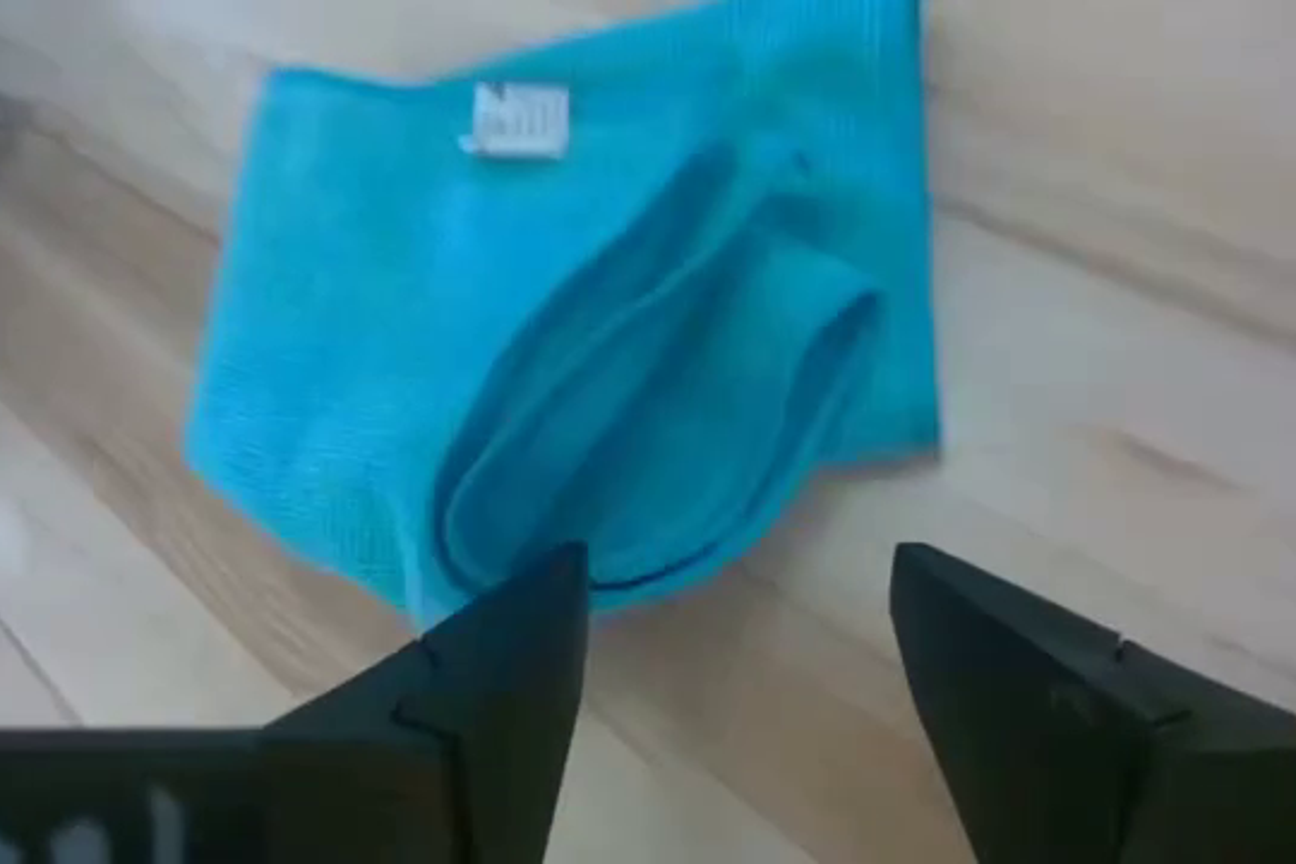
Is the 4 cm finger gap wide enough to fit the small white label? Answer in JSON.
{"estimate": true}

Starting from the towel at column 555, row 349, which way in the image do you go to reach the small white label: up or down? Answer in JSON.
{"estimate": "up"}

